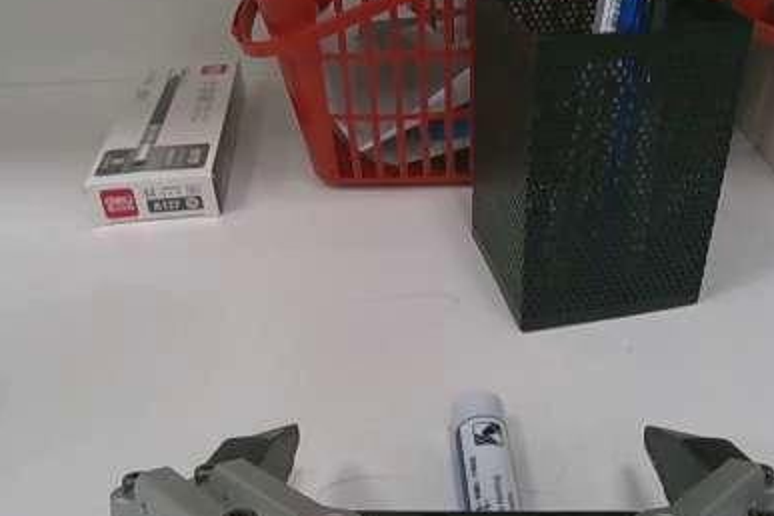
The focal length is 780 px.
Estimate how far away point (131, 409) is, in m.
0.26
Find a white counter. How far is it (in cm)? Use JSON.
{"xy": [107, 361], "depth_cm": 27.6}
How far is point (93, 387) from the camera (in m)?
0.27
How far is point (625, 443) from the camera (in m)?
0.24
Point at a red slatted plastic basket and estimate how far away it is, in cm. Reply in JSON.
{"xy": [385, 19], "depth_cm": 31.5}
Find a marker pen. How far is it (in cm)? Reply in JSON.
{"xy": [485, 469], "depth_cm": 21.0}
